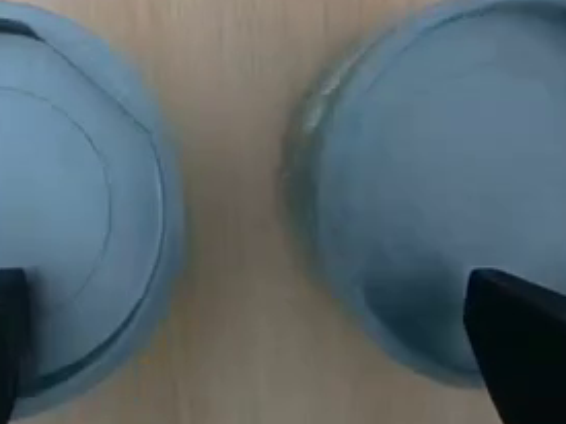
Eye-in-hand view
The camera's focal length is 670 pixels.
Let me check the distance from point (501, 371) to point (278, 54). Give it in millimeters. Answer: 203
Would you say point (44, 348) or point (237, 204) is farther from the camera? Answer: point (237, 204)
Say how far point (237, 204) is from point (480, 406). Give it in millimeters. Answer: 135
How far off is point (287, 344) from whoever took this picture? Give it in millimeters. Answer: 290
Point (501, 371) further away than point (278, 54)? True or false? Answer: False
